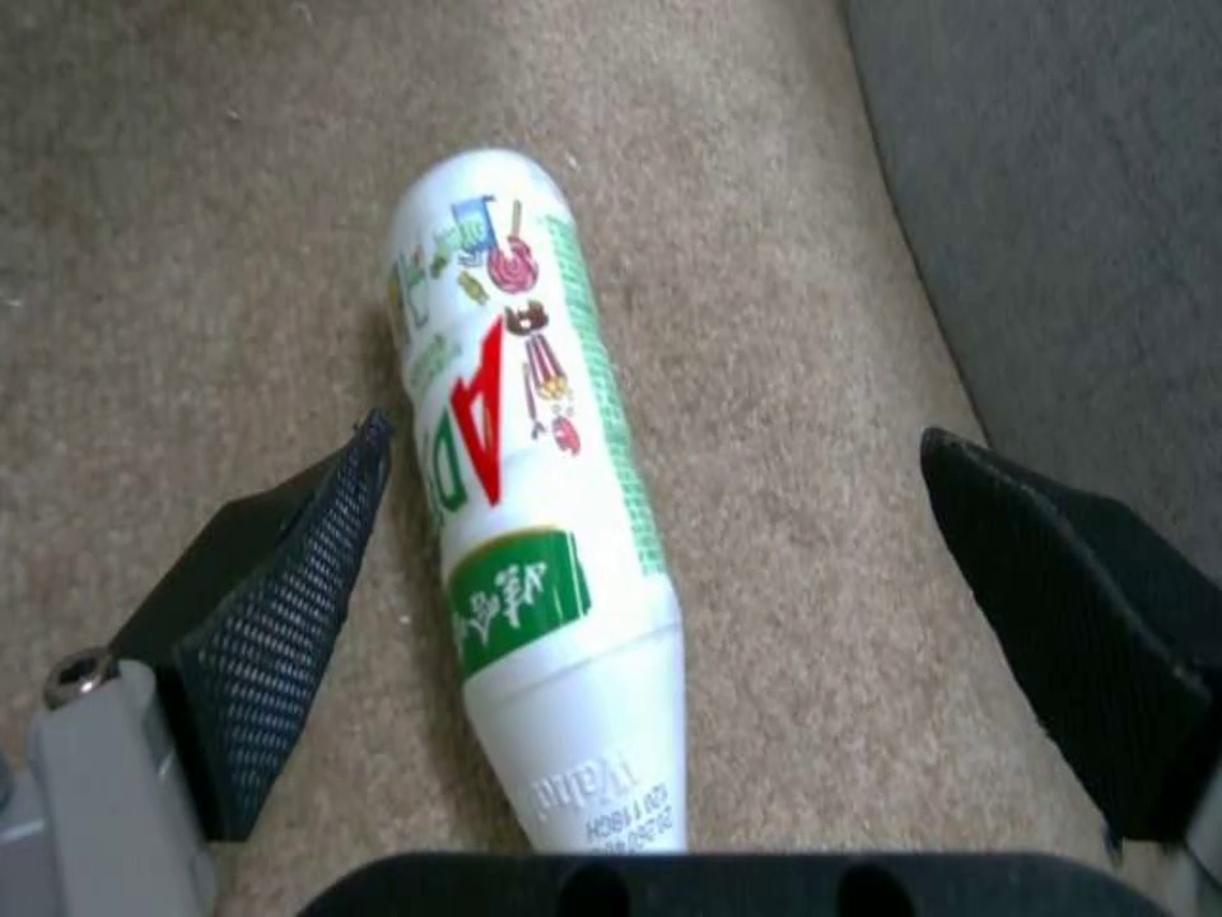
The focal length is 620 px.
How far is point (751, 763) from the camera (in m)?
0.211
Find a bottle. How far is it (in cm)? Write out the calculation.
Position in the image: (533, 484)
Edges: (434, 528), (643, 488)
Size in pixels = √((643 - 434)² + (528 - 488)²) = 213 px
Real size ≈ 5.2 cm
Distance from the camera = focal length × real size / size in pixels = 620 × 5.2 / 213 = 15.1 cm
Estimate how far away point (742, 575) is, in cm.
23.5
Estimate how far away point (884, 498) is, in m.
0.287
